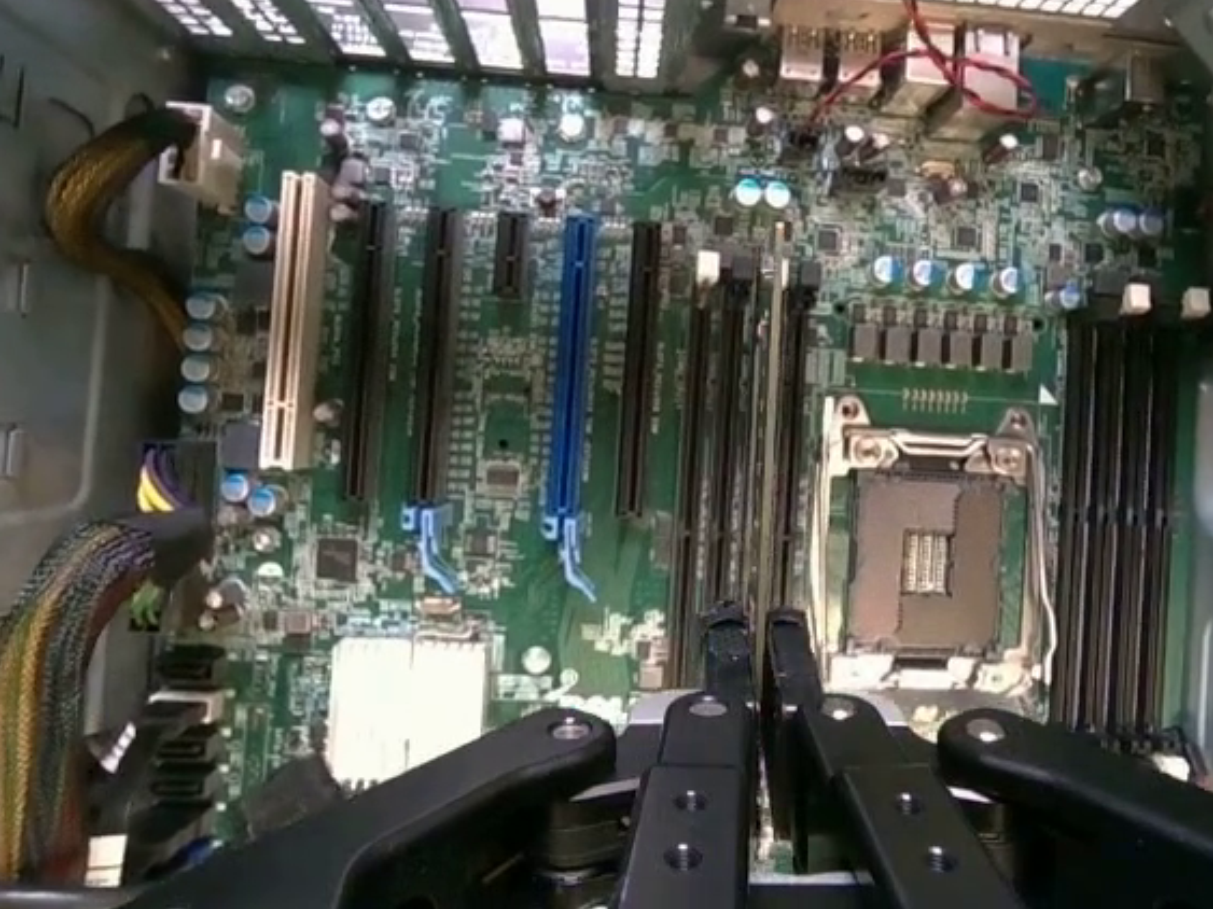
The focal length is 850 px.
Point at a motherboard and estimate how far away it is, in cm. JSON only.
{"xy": [554, 371], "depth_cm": 26.2}
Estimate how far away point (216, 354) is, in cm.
24.9
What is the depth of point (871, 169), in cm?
26.5
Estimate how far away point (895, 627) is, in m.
0.267
